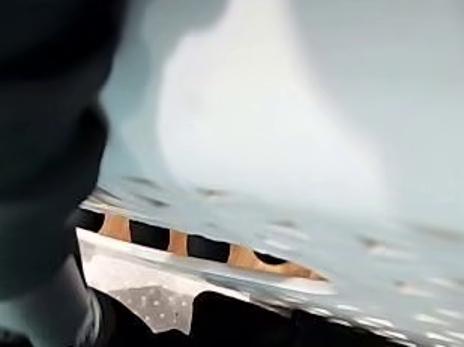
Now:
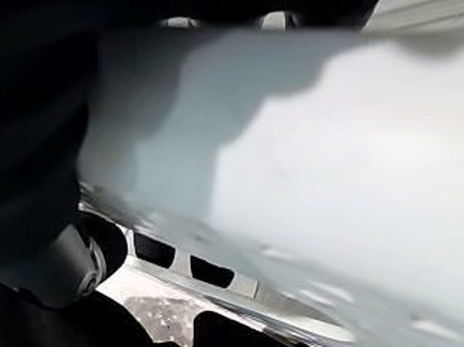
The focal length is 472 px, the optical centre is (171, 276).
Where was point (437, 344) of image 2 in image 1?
moved
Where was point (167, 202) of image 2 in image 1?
moved
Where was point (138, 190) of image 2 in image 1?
moved
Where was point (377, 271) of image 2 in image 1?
moved
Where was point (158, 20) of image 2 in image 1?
moved
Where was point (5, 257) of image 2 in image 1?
on the gripper
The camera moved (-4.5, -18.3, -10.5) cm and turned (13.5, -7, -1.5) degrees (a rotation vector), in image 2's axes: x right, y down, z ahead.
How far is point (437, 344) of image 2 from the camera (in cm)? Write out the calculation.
Match in image 1: it moved, so can't triangulate
Depth by eye ≈ 7.2 cm
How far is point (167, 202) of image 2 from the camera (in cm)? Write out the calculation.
Match in image 1: it moved, so can't triangulate
Depth by eye ≈ 7.3 cm
